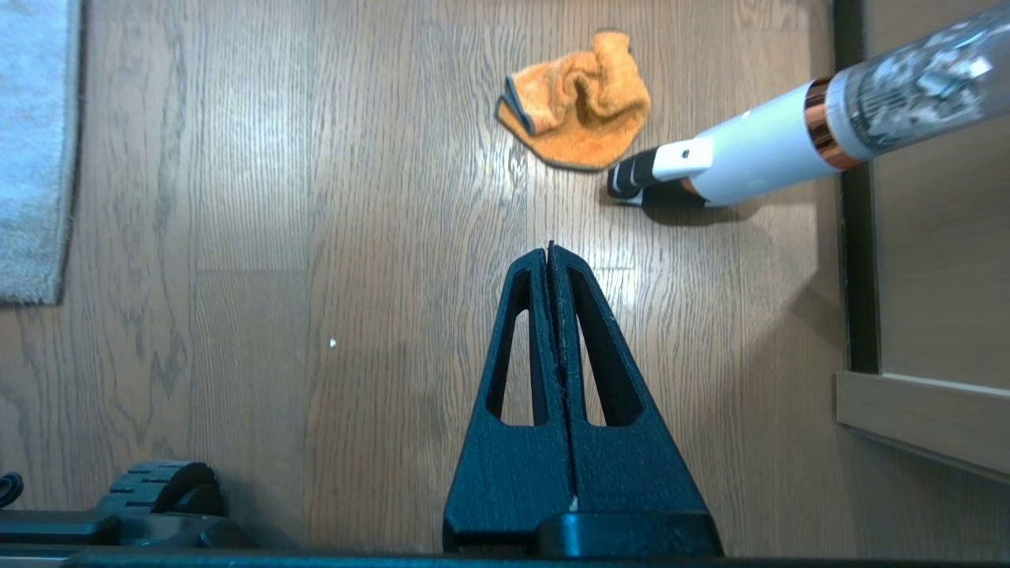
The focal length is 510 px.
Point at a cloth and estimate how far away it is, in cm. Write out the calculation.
Pixel: (580, 102)
Opposite edges: (520, 140), (643, 80)
Size in pixels = √((643 - 520)² + (140 - 80)²) = 137 px
True size ≈ 15.0 cm
Distance = focal length × true size / size in pixels = 510 × 15.0 / 137 = 55.8 cm
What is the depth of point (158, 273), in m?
0.581
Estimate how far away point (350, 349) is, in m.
0.579
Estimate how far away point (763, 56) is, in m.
0.630
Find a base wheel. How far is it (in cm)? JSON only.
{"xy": [158, 486], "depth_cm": 46.2}
